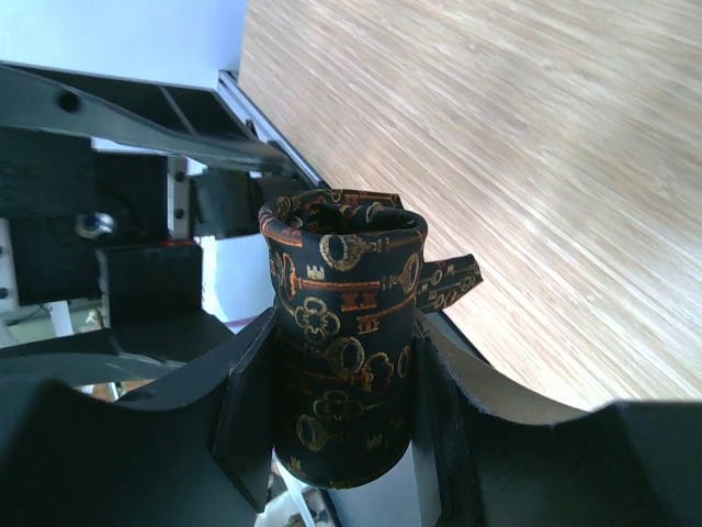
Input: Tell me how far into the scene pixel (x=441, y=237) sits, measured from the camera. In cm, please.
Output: 39 cm, roughly.
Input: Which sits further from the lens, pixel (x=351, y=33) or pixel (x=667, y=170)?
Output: That's pixel (x=351, y=33).
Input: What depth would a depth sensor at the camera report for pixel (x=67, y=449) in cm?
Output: It's roughly 4 cm from the lens.
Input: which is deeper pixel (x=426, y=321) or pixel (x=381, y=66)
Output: Pixel (x=381, y=66) is more distant.
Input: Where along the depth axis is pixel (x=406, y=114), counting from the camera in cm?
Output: Roughly 39 cm.
